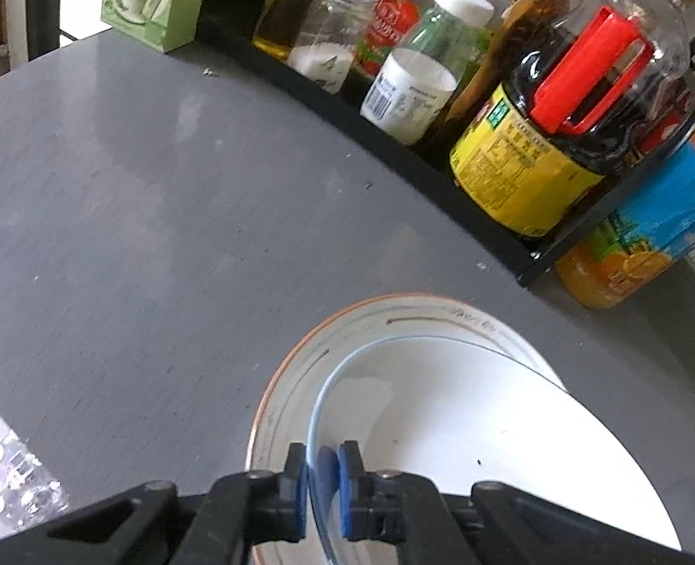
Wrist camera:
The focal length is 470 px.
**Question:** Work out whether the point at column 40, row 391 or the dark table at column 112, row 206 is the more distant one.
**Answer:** the dark table at column 112, row 206

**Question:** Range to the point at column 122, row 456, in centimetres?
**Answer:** approximately 19 cm

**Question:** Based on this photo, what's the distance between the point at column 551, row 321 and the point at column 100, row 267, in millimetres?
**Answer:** approximately 321 mm

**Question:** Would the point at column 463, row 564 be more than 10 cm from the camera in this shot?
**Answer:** no

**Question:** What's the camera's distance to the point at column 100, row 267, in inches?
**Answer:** approximately 9 in

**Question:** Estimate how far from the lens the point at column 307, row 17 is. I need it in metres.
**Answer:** approximately 0.33 m

